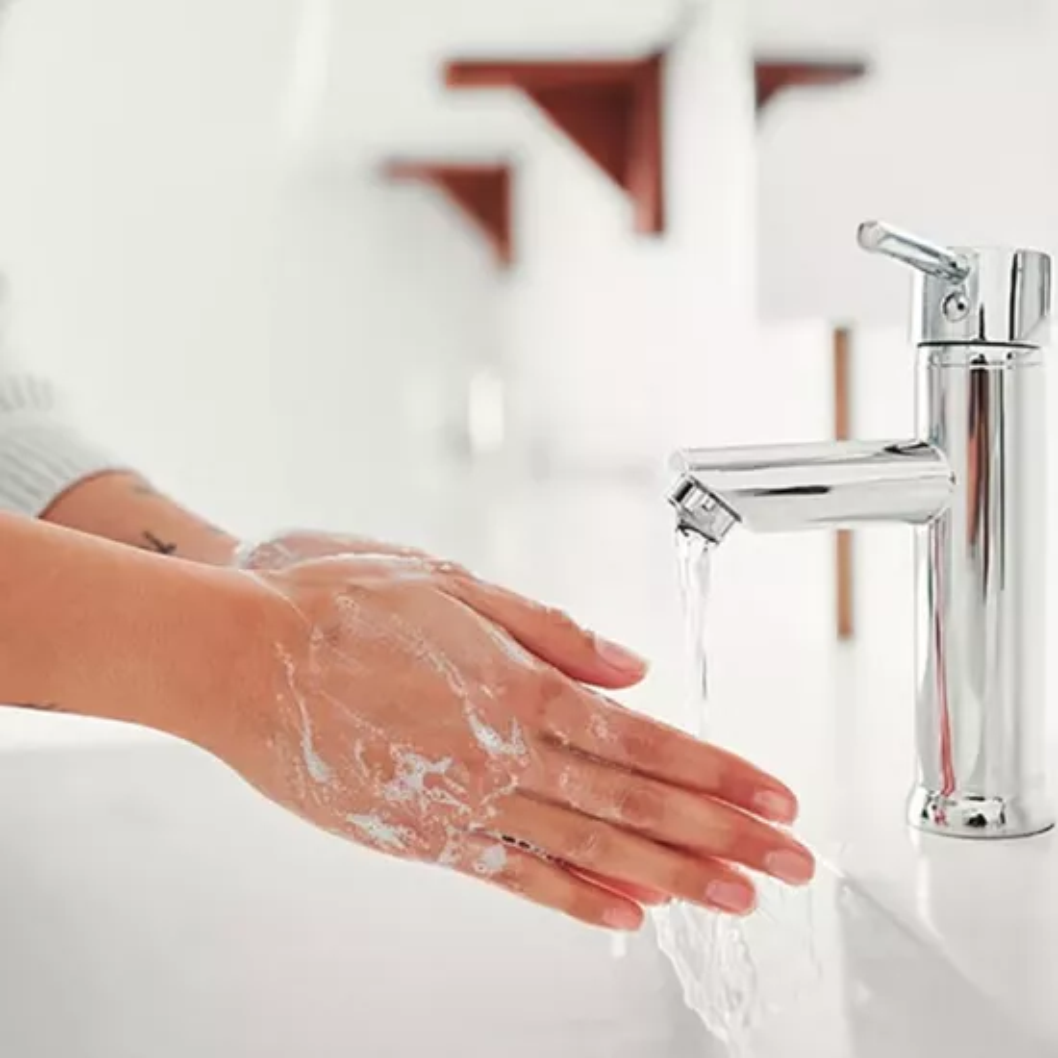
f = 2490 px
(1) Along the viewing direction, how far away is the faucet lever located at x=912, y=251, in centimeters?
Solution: 81.6
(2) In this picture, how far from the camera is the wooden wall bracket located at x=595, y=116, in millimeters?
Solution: 2026
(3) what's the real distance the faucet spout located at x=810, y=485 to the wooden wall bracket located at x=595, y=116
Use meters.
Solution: 1.251
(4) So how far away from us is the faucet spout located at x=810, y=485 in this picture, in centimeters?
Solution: 81.8
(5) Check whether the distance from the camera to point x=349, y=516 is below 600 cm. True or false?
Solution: True
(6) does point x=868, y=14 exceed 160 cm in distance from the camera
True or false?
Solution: False
